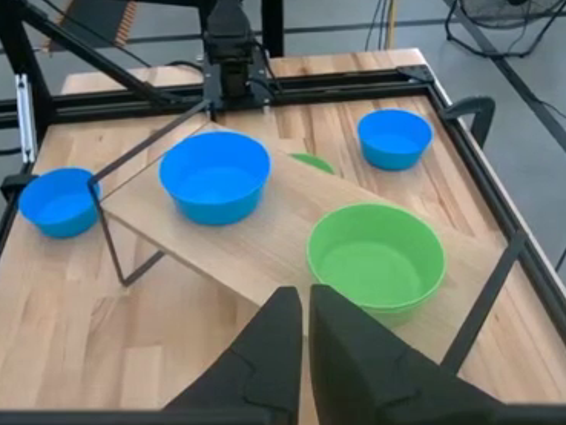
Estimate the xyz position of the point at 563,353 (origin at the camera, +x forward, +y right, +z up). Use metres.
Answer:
(0.580, 0.321, -0.162)

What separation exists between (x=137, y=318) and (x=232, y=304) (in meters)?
0.121

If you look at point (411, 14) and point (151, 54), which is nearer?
point (151, 54)

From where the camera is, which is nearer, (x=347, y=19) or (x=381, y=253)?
(x=381, y=253)

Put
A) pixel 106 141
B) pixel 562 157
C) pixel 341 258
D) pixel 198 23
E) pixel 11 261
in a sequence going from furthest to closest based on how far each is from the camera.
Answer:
pixel 198 23 → pixel 562 157 → pixel 106 141 → pixel 11 261 → pixel 341 258

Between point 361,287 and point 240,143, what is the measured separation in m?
0.222

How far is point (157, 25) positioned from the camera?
10.193 feet

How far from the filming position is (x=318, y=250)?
1.503 feet

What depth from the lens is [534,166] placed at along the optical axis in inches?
84.15

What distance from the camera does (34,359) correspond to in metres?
0.580

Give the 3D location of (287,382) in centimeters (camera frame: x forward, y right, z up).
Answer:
(6.4, 0.1, -2.2)

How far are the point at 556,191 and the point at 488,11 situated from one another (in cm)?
127.9

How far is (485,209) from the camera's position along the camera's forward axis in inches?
29.65

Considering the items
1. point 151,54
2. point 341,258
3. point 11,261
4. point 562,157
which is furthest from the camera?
point 151,54

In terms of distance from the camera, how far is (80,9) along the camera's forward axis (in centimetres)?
317.8

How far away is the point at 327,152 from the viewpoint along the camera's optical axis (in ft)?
2.799

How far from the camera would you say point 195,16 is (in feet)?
10.459

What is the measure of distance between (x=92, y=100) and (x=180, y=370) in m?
0.602

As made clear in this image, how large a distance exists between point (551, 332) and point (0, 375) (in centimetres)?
65.5

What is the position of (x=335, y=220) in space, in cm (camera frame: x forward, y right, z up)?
(47.2, 4.8, -0.7)

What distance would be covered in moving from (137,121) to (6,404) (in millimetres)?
541

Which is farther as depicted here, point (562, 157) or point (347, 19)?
point (347, 19)

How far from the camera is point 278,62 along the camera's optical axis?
1056 millimetres
